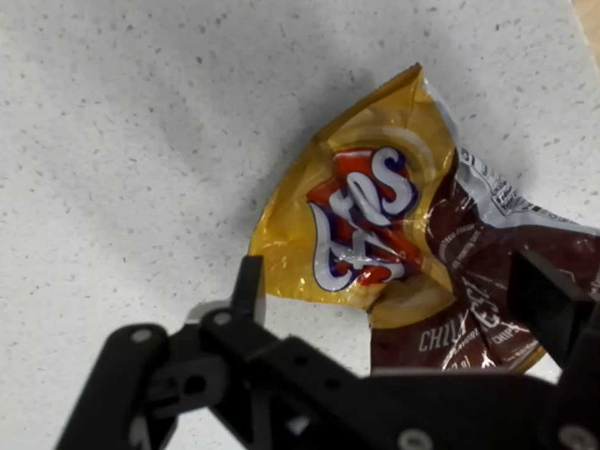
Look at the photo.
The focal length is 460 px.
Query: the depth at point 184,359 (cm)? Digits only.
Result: 11.1
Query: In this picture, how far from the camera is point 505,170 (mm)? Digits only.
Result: 193
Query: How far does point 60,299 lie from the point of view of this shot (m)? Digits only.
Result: 0.259
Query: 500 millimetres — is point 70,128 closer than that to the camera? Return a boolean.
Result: true
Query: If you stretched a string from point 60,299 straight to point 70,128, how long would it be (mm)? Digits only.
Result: 103
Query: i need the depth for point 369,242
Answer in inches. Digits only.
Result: 7.3
